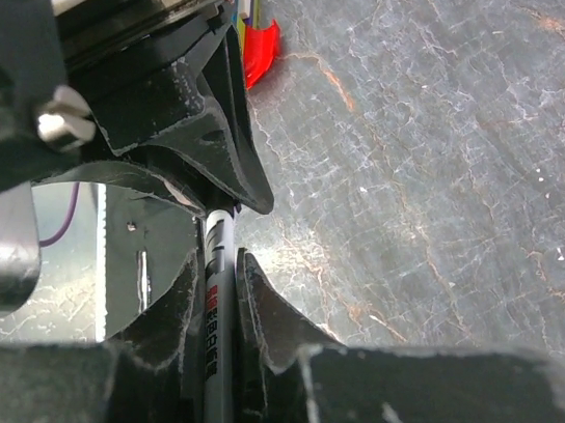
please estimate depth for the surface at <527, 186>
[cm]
36.4
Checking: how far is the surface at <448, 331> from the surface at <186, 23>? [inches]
12.8
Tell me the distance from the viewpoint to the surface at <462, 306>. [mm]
355
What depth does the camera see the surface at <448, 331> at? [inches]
13.9
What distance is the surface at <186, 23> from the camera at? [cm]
9.2
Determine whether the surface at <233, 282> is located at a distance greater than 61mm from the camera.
yes
